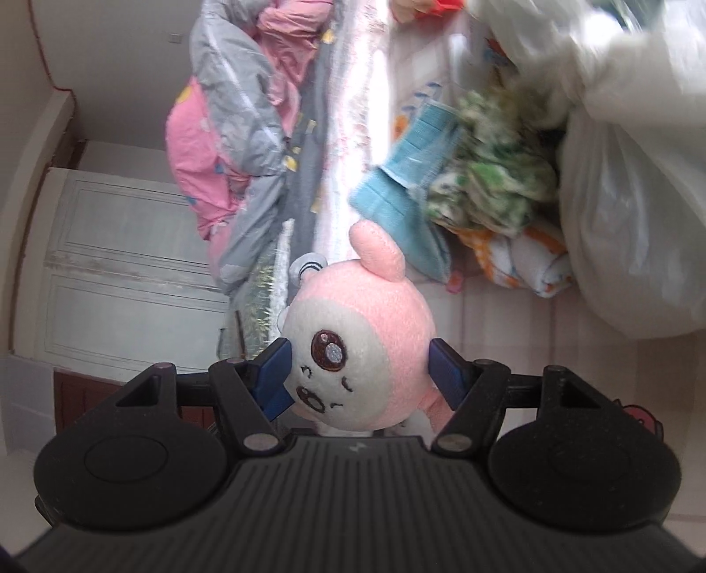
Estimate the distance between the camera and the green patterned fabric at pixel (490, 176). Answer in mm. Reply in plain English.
The camera is 135 millimetres from the green patterned fabric at pixel (490, 176).

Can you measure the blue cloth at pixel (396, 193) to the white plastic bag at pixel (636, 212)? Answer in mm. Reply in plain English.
Estimated: 249 millimetres.

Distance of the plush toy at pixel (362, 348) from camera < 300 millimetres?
Yes

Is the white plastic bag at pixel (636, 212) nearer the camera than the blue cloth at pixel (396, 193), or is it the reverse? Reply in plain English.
The white plastic bag sits closer.

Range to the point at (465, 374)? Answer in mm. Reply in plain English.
It's about 92 millimetres away.

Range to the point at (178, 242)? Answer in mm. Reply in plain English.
Approximately 2442 millimetres.

